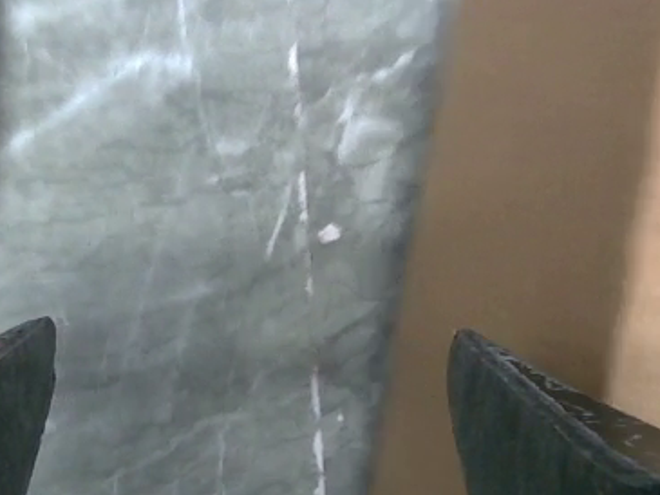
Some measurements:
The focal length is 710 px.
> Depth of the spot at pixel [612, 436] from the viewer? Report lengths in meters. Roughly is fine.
0.09 m.
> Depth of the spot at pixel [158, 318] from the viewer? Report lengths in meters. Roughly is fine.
0.21 m.
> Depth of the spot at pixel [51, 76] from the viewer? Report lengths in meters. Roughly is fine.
0.19 m.
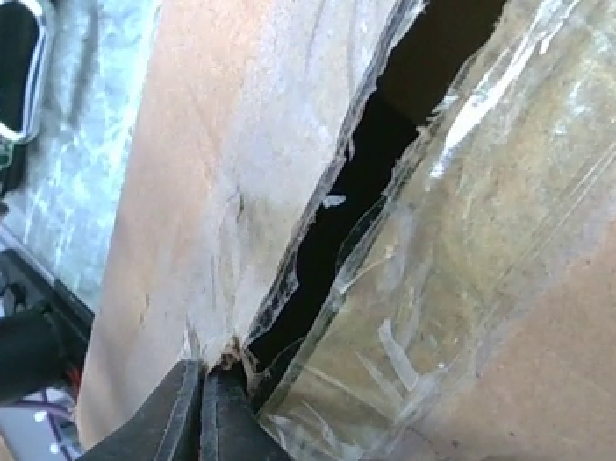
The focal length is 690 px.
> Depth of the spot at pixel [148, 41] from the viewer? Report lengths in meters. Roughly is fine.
0.35 m.
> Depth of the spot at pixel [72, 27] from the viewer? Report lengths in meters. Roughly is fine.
0.40 m.
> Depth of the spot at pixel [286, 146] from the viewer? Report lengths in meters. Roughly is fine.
0.12 m.
